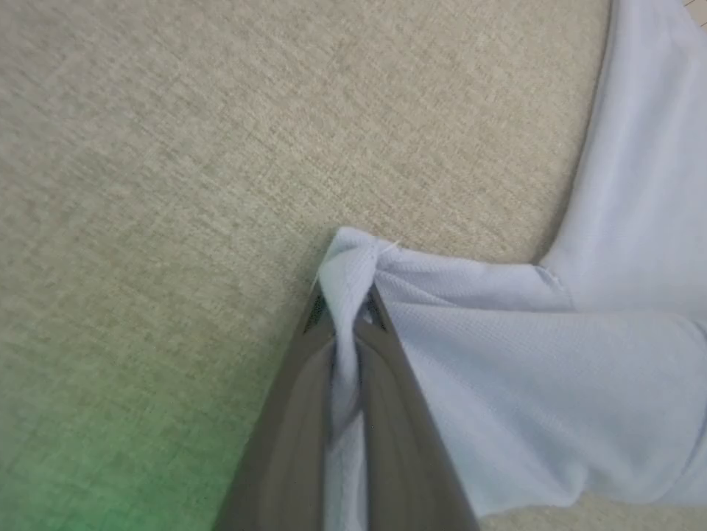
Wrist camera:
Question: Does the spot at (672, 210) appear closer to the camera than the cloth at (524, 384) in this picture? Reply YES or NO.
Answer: NO

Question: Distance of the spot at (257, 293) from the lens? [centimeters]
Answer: Approx. 8.7 centimeters

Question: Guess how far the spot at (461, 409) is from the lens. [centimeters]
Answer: Approx. 10.7 centimeters

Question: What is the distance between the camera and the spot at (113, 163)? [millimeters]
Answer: Approx. 76 millimeters

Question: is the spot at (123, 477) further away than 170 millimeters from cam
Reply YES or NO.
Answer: NO

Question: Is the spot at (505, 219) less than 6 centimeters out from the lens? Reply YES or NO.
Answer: NO

